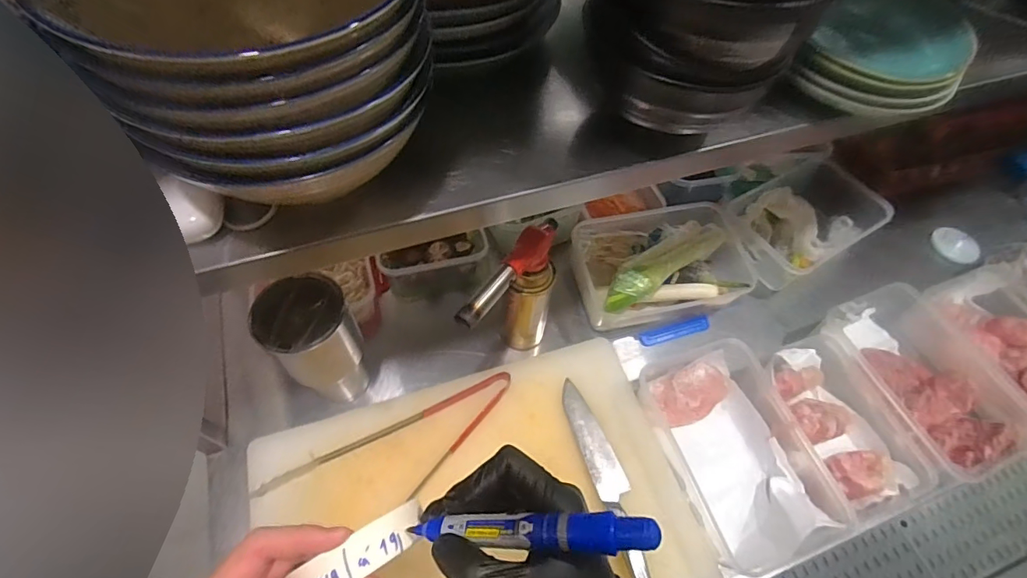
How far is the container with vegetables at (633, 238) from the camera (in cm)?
74.8
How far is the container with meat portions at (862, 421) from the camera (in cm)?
64.1
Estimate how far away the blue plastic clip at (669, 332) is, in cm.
74.0
